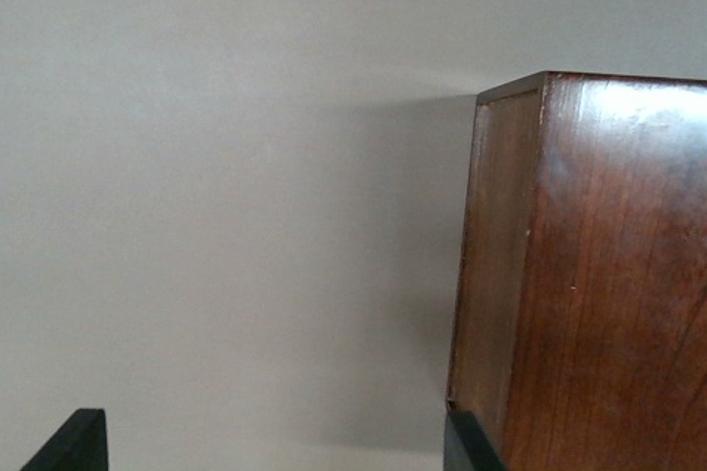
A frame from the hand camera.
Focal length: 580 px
> How far does the box near [633, 308] sit to either side of the jaws?
Looks like 24.3 centimeters to the right.
